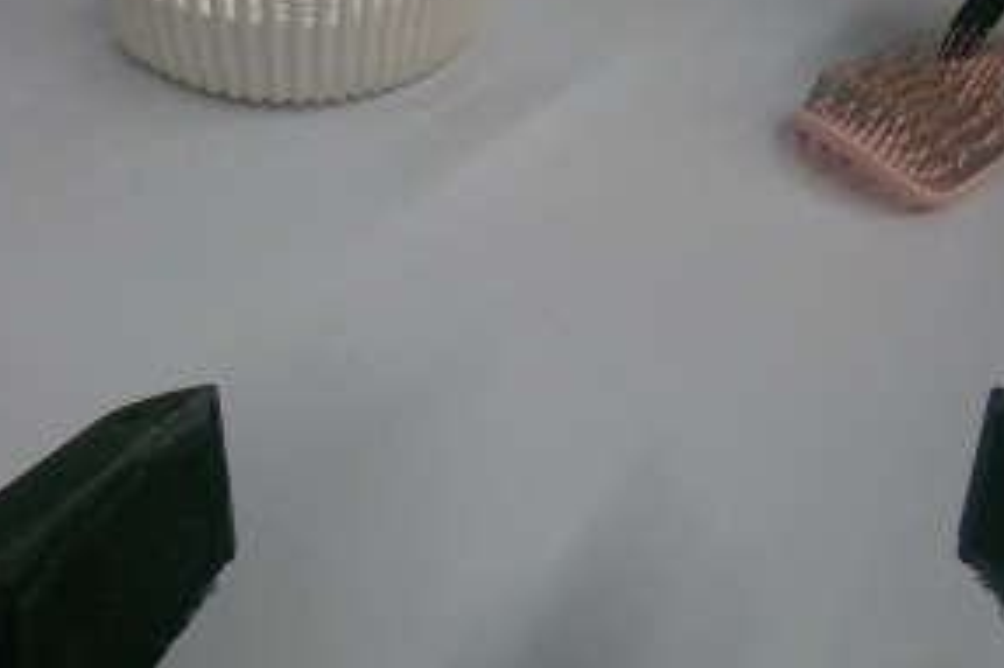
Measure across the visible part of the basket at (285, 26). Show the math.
Real span ≈ 12.8 cm
Opposite edges: (110, 24), (474, 24)
Span in the image = 474 − 110 = 364 px
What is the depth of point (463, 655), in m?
0.158
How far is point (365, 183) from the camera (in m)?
0.250
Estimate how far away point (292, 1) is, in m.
0.235
